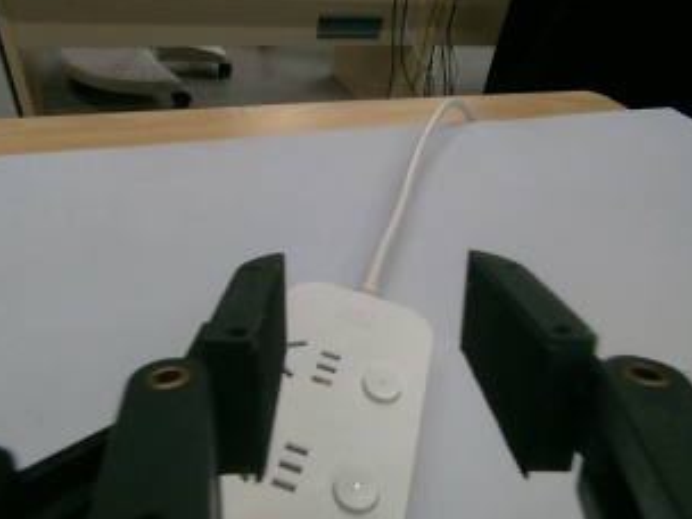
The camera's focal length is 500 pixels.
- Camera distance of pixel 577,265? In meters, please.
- Somewhere near 0.322 m.
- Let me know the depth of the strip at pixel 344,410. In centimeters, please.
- The camera is 17.8 cm from the strip at pixel 344,410.
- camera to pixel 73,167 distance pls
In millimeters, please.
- That's 315 mm.
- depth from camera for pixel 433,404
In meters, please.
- Estimated at 0.223 m.
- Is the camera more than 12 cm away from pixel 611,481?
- No.
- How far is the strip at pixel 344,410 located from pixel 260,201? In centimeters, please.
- About 17.8 cm.
